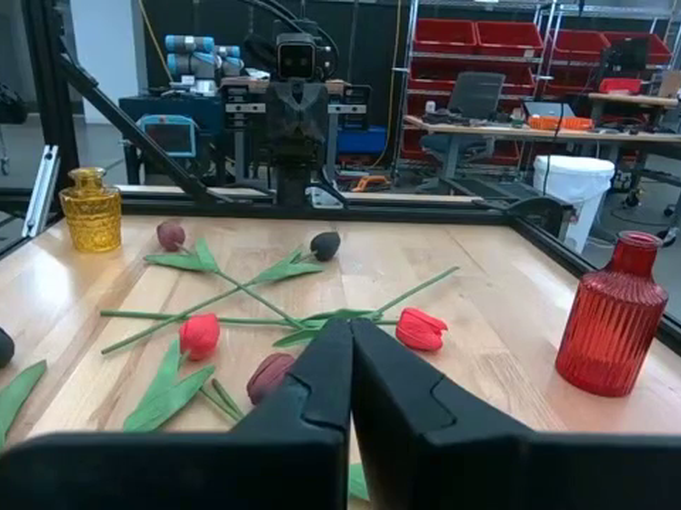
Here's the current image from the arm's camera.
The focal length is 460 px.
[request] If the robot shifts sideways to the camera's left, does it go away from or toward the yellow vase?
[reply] toward
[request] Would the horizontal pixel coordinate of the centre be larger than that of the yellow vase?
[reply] yes
